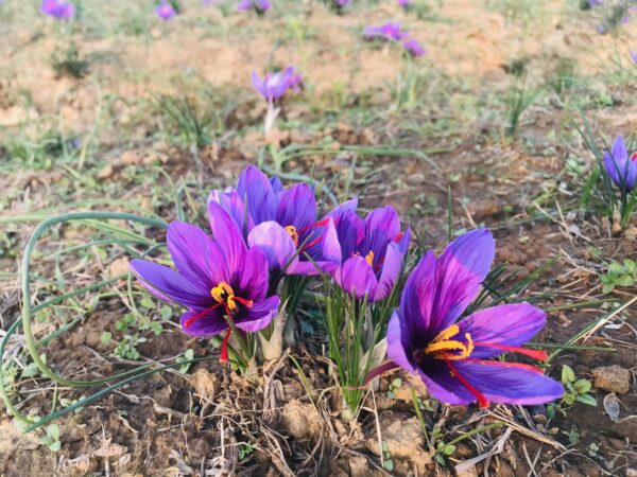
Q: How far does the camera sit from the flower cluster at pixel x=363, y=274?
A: The depth is 288 millimetres.
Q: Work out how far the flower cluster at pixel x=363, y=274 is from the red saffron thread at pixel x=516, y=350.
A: About 68 millimetres.
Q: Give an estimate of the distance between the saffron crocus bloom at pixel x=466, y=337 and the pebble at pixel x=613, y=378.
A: About 107 millimetres.
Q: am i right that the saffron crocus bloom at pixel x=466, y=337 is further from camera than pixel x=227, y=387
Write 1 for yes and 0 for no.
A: 0
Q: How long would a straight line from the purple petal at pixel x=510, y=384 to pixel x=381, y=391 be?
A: It's about 82 millimetres.
